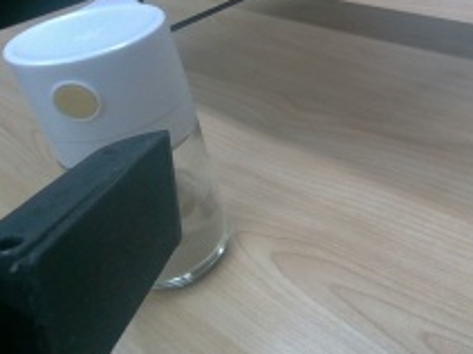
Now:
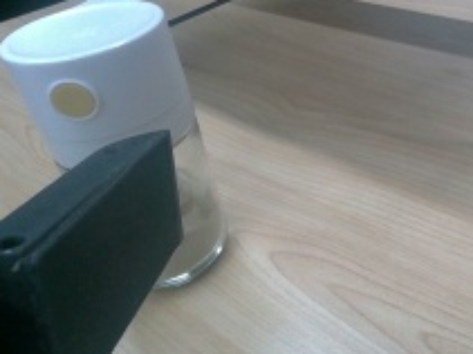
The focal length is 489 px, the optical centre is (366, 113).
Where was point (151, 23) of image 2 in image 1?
[153, 25]
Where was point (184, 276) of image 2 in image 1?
[187, 276]
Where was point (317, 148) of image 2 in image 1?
[319, 150]
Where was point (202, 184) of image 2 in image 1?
[204, 186]
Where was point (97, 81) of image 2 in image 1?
[99, 83]
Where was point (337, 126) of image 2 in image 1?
[339, 128]
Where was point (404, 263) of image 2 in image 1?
[405, 263]
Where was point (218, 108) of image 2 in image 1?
[221, 111]
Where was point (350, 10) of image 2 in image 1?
[353, 12]
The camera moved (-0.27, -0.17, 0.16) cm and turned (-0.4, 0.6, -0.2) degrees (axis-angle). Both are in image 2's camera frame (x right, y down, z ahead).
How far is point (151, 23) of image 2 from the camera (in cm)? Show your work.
Match in image 1: (153, 25)
Lens distortion: small
With the camera's turn undone = (153, 25) rotated by (0.4, -0.6, 0.2) degrees = (147, 20)
Shift in x = 147 - 151 = -4 px, too small to triangulate
Depth by eye ≈ 21.9 cm
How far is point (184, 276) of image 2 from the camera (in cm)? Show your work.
Match in image 1: (187, 276)
Lens distortion: small
With the camera's turn undone = (187, 276) rotated by (0.4, -0.6, 0.2) degrees = (181, 272)
Shift in y = 272 - 276 = -4 px, too small to triangulate
Depth by eye ≈ 28.4 cm
